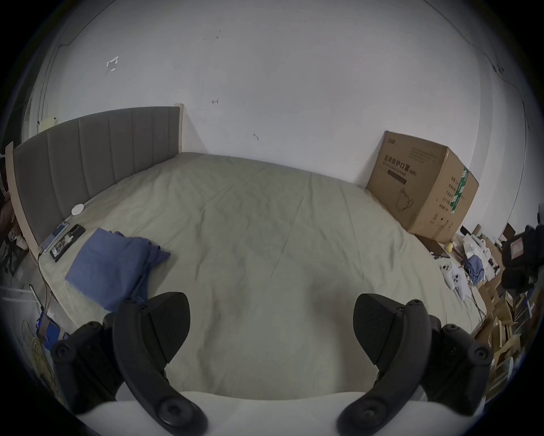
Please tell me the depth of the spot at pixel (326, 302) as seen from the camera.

0.284 metres

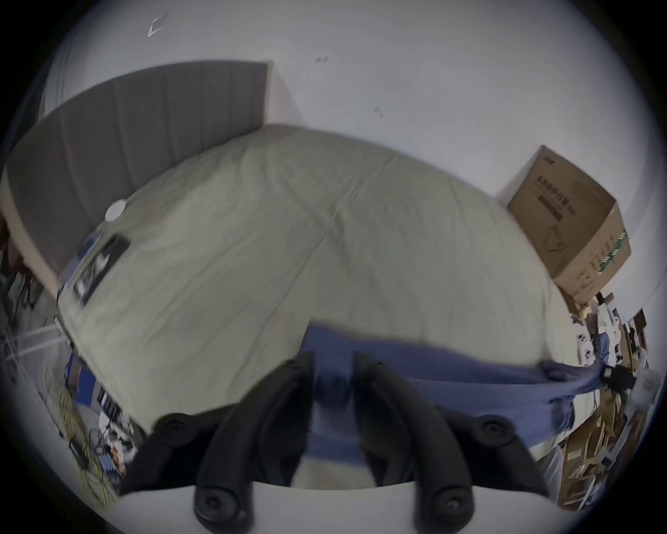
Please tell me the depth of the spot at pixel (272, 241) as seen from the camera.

0.301 metres

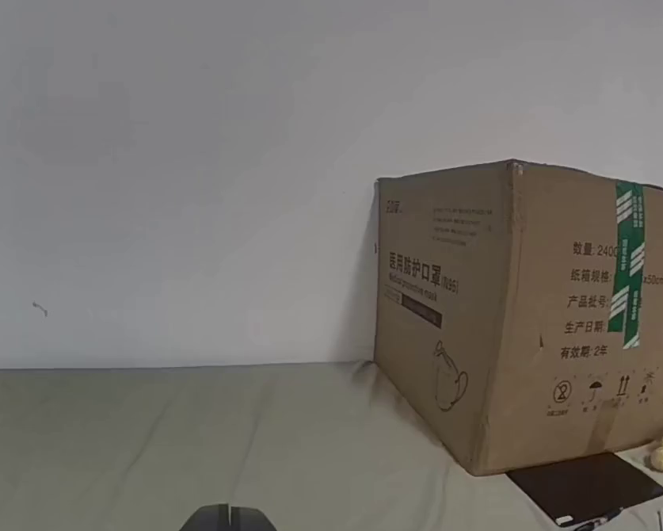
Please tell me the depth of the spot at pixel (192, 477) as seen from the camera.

0.610 metres

